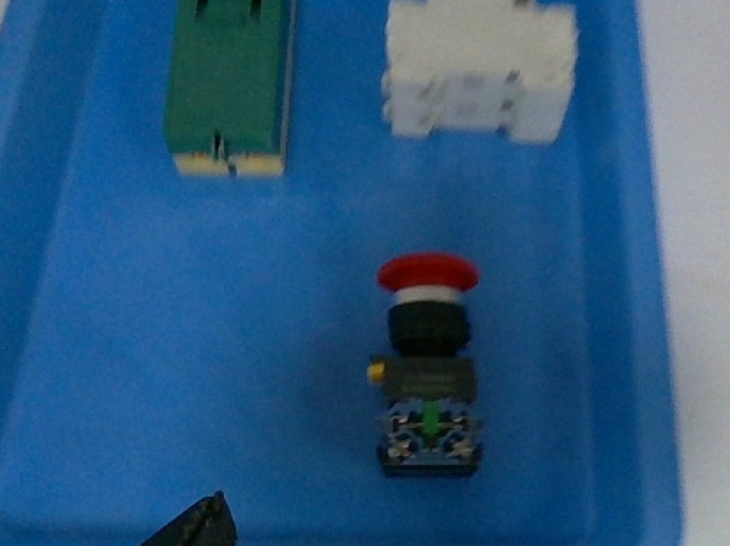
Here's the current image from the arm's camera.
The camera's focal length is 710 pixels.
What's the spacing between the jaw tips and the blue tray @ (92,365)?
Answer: 21.9 centimeters
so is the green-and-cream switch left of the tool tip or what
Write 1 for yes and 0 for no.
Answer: 1
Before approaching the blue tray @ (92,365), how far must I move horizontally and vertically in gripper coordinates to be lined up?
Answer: Left: 14.2 centimeters, down: 6.8 centimeters
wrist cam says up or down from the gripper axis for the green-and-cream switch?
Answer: Up
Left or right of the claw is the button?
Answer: Left
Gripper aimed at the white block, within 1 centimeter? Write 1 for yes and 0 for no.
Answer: 0
